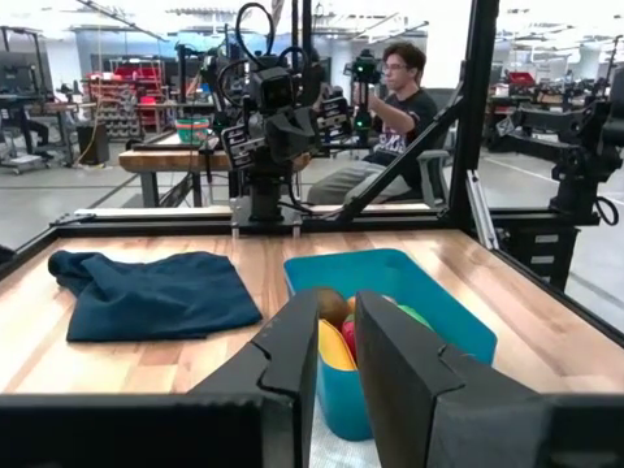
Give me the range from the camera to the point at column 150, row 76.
491 cm, roughly.
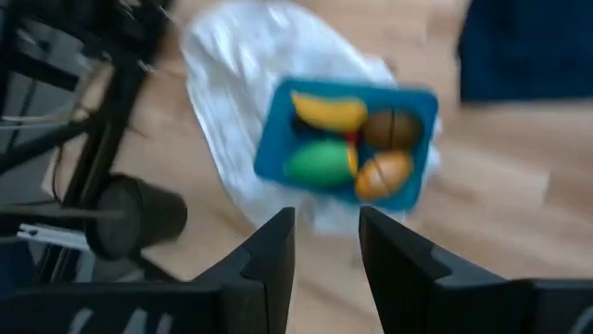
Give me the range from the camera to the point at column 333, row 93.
36 cm, roughly.
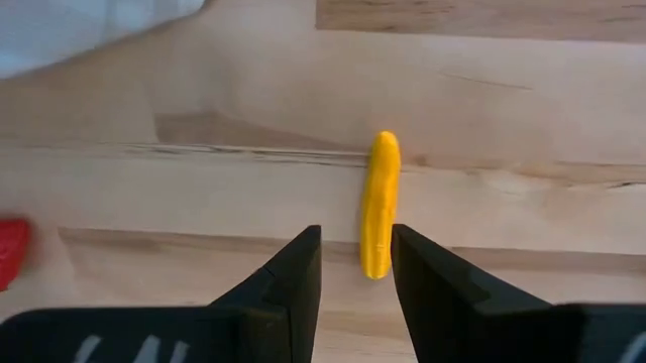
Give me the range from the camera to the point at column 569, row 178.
14 cm, roughly.
